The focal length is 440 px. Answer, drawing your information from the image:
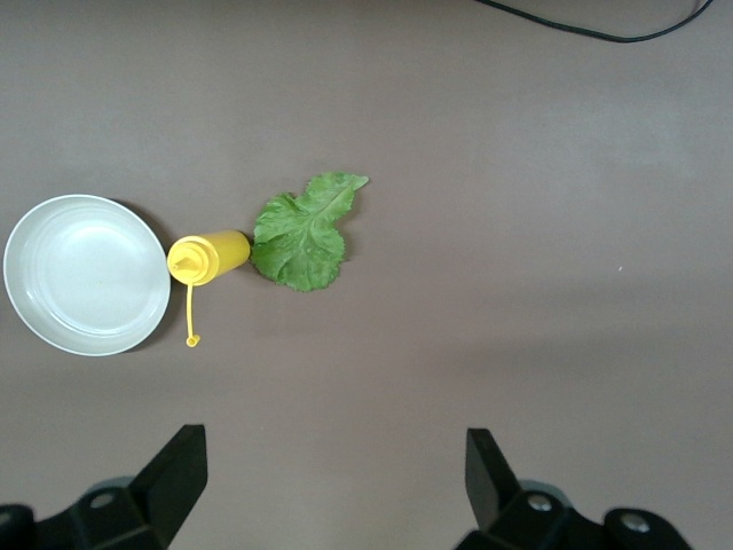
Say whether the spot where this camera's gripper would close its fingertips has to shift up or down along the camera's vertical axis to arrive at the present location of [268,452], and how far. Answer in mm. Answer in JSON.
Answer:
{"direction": "down", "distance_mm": 177}

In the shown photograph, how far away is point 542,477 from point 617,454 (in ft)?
0.354

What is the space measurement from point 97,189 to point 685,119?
0.722m

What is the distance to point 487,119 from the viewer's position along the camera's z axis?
0.531 metres

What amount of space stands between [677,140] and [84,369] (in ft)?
2.641

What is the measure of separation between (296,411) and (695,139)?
0.609m

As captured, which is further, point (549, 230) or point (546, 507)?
point (549, 230)

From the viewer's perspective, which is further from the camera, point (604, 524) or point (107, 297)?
point (107, 297)

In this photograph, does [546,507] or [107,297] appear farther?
[107,297]

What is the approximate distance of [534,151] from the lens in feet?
1.764

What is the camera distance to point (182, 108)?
0.524 m

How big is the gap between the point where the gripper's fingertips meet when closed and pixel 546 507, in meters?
0.081

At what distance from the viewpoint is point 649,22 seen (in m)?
0.516

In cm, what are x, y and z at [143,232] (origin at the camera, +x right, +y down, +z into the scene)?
(-27.1, -5.4, 53.0)

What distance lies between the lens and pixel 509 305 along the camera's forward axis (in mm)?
568

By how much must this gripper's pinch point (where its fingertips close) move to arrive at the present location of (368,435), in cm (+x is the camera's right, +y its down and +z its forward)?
(0.9, 15.4, 43.1)

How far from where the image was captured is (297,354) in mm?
575

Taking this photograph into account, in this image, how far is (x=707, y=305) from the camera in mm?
571

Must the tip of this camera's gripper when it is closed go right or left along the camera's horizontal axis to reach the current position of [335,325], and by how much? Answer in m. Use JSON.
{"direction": "left", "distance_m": 0.033}

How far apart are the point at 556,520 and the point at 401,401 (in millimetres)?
501

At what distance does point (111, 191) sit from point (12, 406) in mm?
320

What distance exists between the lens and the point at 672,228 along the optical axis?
555 mm

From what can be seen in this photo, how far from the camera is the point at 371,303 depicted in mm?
565

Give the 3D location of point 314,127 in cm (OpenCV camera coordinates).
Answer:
(-6.6, -17.9, 53.0)

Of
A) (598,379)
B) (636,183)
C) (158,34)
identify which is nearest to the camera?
(158,34)

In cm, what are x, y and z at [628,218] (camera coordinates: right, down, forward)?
(32.5, -7.4, 55.2)

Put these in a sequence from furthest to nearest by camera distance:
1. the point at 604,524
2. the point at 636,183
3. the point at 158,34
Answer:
the point at 636,183 → the point at 158,34 → the point at 604,524
